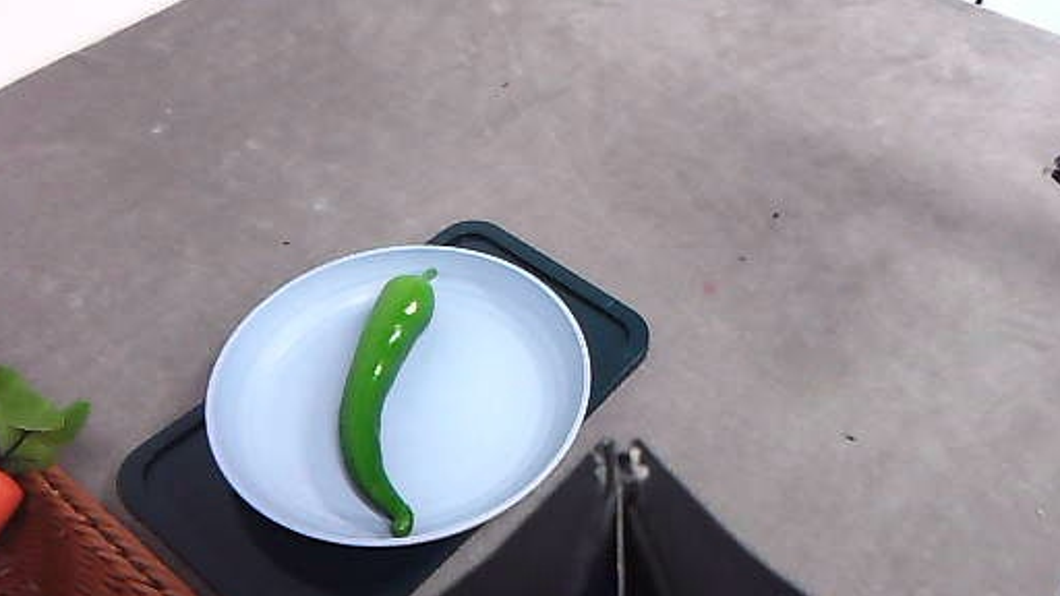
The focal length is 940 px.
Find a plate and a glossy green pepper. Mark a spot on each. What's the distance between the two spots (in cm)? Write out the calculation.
Plate: pixel (487, 400), depth ≈ 53.4 cm
Glossy green pepper: pixel (404, 307), depth ≈ 54.8 cm
Difference in the image plane ≈ 7.3 cm
Depth difference = 54.8 - 53.4 = 1.4 cm
Total distance = √(difference in the image plane² + depth difference²) = √(7.3² + 1.4²) = 7.4 cm
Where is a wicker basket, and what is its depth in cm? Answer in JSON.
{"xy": [69, 592], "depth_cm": 42.3}
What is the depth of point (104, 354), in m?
0.546
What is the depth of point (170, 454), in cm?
50.0
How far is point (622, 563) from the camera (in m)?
0.116
